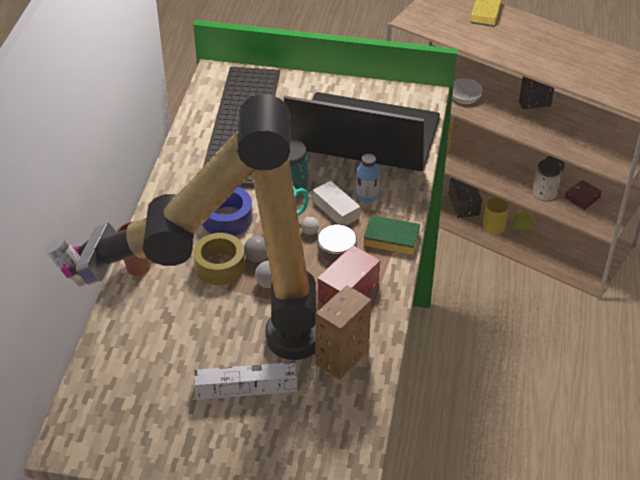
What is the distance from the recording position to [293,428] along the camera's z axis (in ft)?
7.124

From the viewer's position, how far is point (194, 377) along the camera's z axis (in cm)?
219.9

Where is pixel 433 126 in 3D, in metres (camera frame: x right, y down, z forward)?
(0.272, -0.272, 2.778)

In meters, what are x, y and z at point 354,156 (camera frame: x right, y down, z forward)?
(0.080, -0.194, 2.696)

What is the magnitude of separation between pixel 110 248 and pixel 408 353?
1.469 meters

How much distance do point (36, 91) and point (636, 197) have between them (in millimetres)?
1971

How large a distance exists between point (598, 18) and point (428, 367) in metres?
1.921

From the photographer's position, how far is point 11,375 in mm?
2282

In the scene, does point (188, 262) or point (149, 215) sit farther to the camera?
point (188, 262)

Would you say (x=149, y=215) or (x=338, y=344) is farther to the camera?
(x=338, y=344)

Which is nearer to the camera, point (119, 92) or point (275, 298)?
point (275, 298)

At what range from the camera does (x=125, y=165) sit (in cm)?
283.6

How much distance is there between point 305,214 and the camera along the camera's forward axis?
8.462 feet

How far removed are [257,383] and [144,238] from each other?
380 mm

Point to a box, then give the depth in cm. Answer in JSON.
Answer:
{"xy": [245, 380], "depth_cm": 219.4}

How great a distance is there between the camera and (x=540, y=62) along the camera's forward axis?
3197 mm

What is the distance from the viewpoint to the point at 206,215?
201.0 cm

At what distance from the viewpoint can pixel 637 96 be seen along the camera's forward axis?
3.091 m
